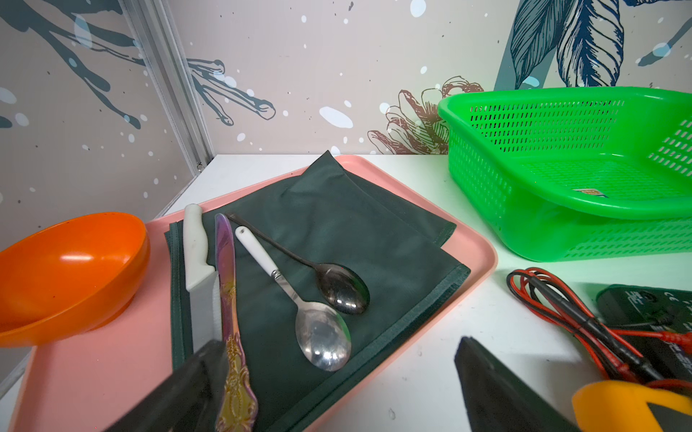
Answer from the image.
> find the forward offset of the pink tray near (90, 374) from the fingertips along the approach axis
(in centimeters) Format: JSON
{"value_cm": 4.5}
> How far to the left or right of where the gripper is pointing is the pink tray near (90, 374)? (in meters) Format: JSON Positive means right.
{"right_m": -0.184}
